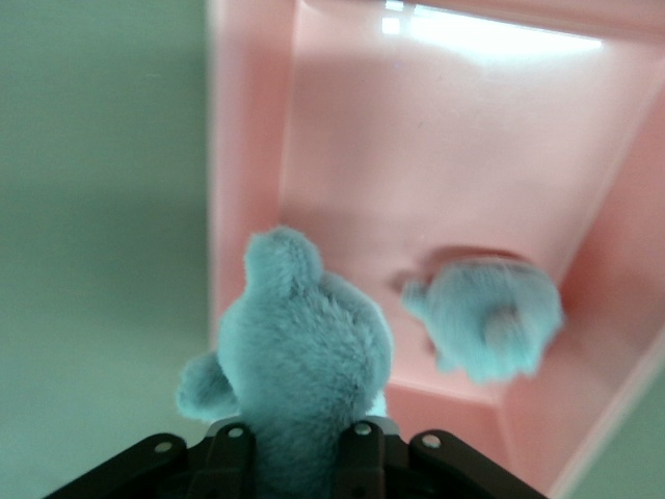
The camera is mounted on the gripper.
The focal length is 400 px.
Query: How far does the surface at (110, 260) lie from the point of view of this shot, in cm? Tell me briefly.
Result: Somewhere near 35.6 centimetres.
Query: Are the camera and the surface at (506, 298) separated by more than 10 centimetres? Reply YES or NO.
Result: YES
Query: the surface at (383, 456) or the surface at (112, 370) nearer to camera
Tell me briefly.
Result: Pretty sure it's the surface at (383, 456).
